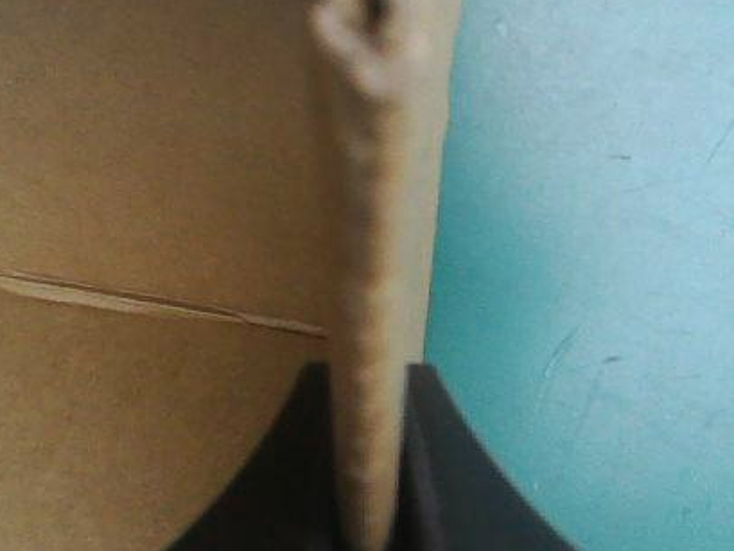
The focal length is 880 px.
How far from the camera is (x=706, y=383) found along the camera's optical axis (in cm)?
24.3

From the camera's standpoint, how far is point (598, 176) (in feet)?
0.777

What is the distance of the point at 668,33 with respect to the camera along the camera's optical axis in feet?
0.754

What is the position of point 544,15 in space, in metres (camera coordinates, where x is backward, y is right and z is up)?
(-0.232, 0.047, 0.069)

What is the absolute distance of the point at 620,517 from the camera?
0.252m

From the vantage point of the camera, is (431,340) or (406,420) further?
(431,340)

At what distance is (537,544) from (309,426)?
30 millimetres

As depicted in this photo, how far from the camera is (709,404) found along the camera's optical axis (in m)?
0.244

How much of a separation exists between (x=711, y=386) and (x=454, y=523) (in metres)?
0.181

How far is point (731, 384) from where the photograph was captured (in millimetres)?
243

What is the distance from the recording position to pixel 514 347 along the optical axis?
0.247m

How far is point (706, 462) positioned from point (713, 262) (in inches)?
2.13

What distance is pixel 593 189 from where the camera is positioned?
237 mm

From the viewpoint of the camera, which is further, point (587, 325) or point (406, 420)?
point (587, 325)

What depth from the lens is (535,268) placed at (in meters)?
0.242

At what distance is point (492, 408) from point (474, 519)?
0.169 meters

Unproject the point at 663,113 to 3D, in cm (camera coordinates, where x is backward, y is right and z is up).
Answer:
(-23.3, 7.8, 4.3)

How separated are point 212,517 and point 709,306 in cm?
18.8

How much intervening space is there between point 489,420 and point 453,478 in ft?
0.534

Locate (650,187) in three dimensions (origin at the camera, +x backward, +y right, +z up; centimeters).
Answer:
(-23.6, 7.5, 2.4)
